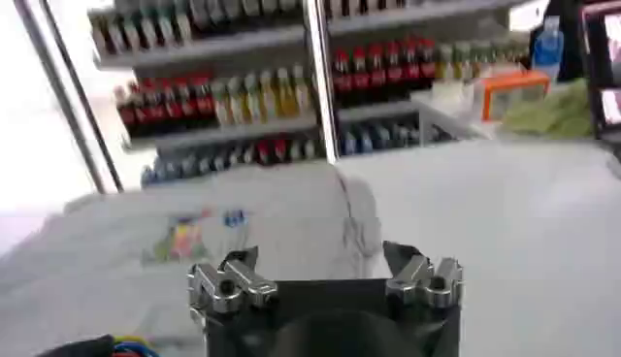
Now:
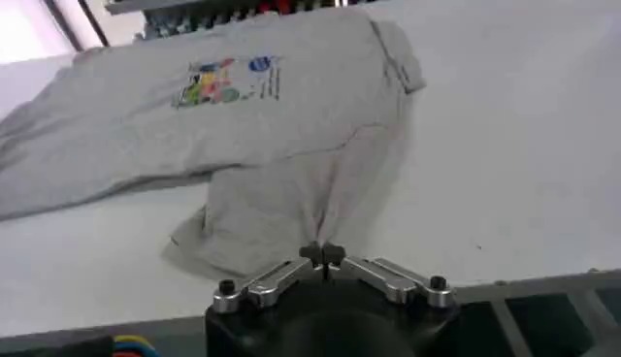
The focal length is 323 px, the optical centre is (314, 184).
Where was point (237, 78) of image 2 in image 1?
[208, 234]
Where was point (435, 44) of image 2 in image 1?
[395, 204]
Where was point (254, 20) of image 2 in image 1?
[235, 172]
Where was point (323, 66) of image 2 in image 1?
[290, 224]
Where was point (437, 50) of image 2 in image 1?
[396, 212]
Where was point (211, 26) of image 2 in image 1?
[210, 157]
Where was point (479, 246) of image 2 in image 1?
out of view
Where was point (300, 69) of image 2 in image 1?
[268, 227]
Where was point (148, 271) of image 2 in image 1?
out of view
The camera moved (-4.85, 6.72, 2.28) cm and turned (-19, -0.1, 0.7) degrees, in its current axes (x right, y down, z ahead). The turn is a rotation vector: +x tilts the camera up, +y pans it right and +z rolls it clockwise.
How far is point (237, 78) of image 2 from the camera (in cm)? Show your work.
In image 1: (208, 234)
Lens distortion: small
With the camera's turn undone = (208, 234) rotated by (19, 0.1, -0.7) degrees = (208, 127)
Shift in y = 127 - 78 = 49 px
Pixels from centre = 127 - 184 = -57 px
Depth = (focal length × move down - pixels from centre × move ahead) / shift = (323 × 6.72 - (-57) × 2.28) / 49 = (2170.56 - (-129.96)) / 49 = 2300.52 / 49 = 46.9 cm
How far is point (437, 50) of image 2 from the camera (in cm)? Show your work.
In image 1: (396, 212)
Lens distortion: small
With the camera's turn undone = (396, 212) rotated by (19, 0.1, -0.7) degrees = (399, 102)
Shift in y = 102 - 50 = 52 px
Pixels from centre = 102 - 184 = -82 px
Depth = (focal length × move down - pixels from centre × move ahead) / shift = (323 × 6.72 - (-82) × 2.28) / 52 = (2170.56 - (-186.96)) / 52 = 2357.52 / 52 = 45.3 cm
